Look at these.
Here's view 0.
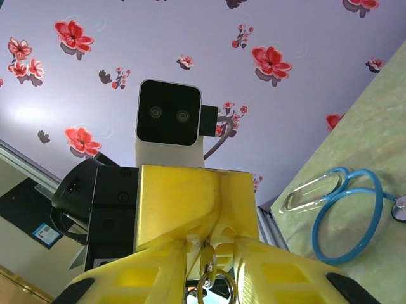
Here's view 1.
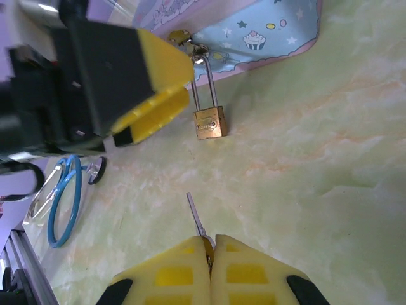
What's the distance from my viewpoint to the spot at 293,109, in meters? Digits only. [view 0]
0.687
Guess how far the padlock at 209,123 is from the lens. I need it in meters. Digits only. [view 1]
0.210
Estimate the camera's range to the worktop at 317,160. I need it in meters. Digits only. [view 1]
0.153
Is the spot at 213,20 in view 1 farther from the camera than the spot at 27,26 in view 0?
no
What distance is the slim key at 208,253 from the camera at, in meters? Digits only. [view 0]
0.092
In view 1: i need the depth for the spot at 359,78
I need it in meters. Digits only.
0.151
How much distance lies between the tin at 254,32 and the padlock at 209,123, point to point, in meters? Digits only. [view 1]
0.076
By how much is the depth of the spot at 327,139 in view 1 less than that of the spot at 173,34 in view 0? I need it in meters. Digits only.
0.520
